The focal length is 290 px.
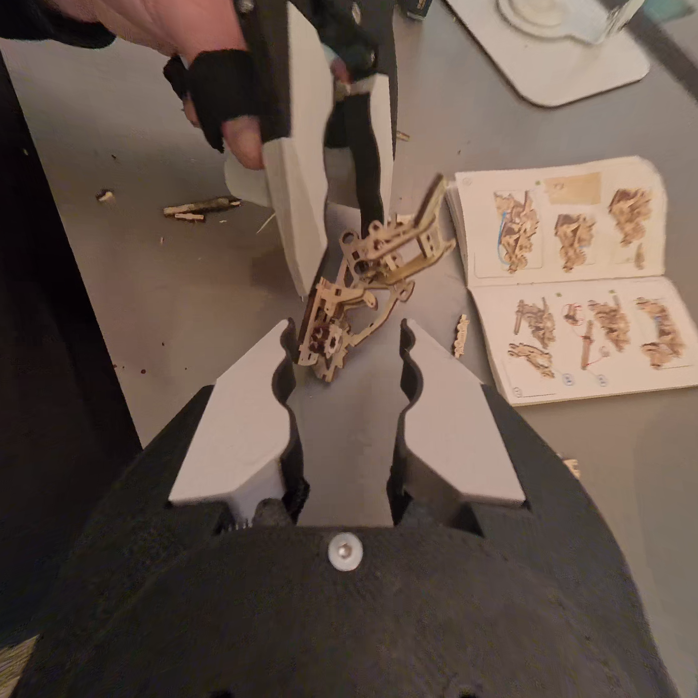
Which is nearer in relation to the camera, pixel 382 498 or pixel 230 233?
pixel 382 498

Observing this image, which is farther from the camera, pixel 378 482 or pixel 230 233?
pixel 230 233

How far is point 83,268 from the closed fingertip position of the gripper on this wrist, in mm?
176

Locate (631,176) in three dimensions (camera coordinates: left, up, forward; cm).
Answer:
(-21.3, 13.0, 22.1)

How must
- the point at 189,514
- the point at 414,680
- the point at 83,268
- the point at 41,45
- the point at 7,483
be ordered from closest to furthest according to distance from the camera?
1. the point at 414,680
2. the point at 189,514
3. the point at 7,483
4. the point at 83,268
5. the point at 41,45

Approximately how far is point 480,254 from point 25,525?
318mm

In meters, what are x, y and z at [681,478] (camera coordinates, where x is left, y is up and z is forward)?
(-0.218, -0.085, 0.192)

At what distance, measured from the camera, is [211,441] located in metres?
0.073

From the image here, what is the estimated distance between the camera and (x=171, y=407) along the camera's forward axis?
0.558 feet

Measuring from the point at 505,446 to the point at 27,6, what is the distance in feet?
0.882

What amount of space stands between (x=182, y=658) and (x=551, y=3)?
526 mm

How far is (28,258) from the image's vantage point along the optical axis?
185 mm

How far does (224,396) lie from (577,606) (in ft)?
0.287

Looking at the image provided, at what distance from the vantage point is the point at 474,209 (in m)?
0.213

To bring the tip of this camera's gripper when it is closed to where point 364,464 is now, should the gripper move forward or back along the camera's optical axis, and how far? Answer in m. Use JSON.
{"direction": "forward", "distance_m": 0.021}

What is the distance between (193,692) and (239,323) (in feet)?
0.560

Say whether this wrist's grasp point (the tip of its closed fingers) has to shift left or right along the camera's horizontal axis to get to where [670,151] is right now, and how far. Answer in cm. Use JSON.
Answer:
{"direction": "right", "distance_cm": 30.1}

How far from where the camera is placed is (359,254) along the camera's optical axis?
0.156m

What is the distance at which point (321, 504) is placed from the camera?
0.165 meters

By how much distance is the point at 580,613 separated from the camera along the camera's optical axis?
4.6 cm

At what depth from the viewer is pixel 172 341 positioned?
0.591 feet

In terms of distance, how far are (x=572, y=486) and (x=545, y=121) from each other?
34.1 centimetres

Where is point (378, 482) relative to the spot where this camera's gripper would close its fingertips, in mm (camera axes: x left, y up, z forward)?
(-17, -93, 19)

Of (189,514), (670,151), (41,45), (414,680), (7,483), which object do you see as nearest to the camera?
(414,680)

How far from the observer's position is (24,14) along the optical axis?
0.455ft

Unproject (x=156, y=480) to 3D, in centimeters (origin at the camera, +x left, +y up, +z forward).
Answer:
(4.2, -2.9, 6.4)

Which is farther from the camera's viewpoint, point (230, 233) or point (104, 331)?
point (230, 233)
